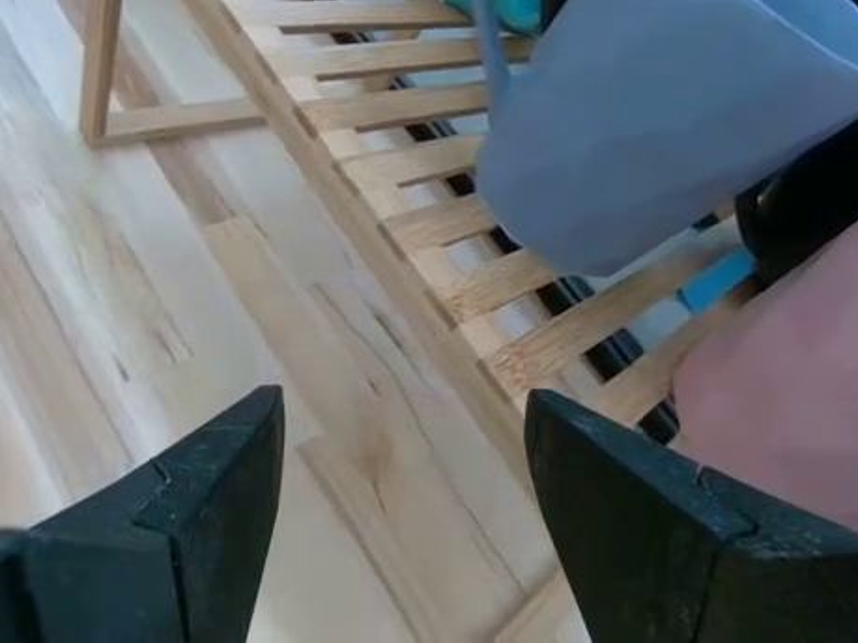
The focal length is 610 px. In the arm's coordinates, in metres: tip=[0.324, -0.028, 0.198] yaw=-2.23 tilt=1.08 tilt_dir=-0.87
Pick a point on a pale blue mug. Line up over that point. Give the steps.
Pale blue mug: at (681, 122)
Going straight down, the gripper lands at: (196, 639)
Gap right in the picture ≈ 0.073 m
Gap up in the picture ≈ 0.092 m
Picture right, in the arm's axes = (cos(yaw), sin(yaw)) = (cos(-2.23), sin(-2.23)) = (-0.612, -0.790)
Picture up, in the arm's axes = (-sin(yaw), cos(yaw)) = (0.790, -0.612)
Move = gap right × picture right + gap up × picture up = 0.073 × (-0.612, -0.790) + 0.092 × (0.790, -0.612) = (0.028, -0.114) m
Goal = tip + move = (0.324, -0.028) + (0.028, -0.114) = (0.352, -0.142) m
Length of the move = √(0.028² + (-0.114)²) = 0.117 m
Lined up before moving (within 0.02 m)? 0.117 ≥ 0.02, so no
